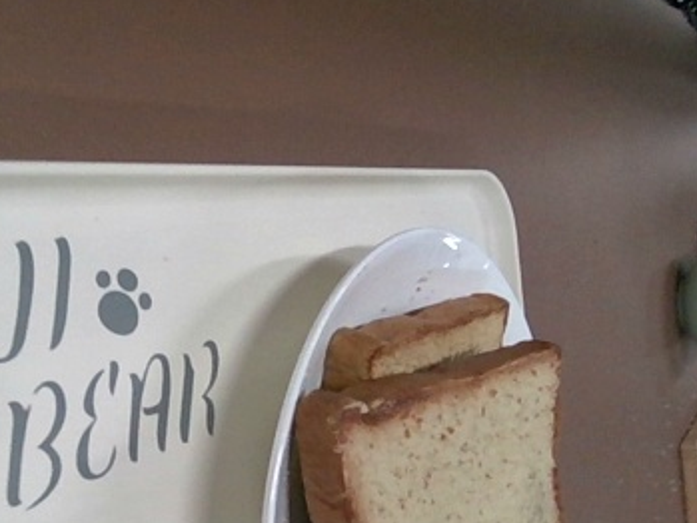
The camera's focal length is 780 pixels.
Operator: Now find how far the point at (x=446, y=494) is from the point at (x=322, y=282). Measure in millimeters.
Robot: Somewhere around 93 mm.
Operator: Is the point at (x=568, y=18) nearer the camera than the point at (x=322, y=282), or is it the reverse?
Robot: Closer: the point at (x=322, y=282)
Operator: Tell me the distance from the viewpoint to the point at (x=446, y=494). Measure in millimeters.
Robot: About 250 mm from the camera.
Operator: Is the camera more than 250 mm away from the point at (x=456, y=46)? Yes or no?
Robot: yes
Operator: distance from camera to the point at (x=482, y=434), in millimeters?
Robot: The point at (x=482, y=434) sits about 266 mm away.
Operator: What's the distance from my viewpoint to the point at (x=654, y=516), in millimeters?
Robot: About 701 mm from the camera.
